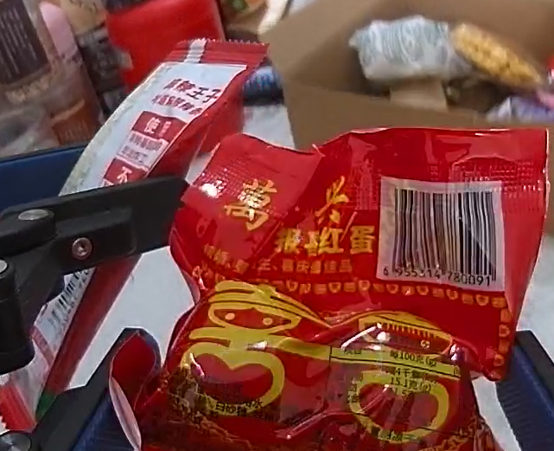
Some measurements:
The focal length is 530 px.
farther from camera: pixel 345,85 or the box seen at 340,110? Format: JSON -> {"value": "pixel 345,85"}
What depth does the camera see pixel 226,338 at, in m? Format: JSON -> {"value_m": 0.098}
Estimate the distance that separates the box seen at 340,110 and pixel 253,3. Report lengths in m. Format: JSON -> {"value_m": 0.257}
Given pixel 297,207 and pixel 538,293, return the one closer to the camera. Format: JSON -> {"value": "pixel 297,207"}
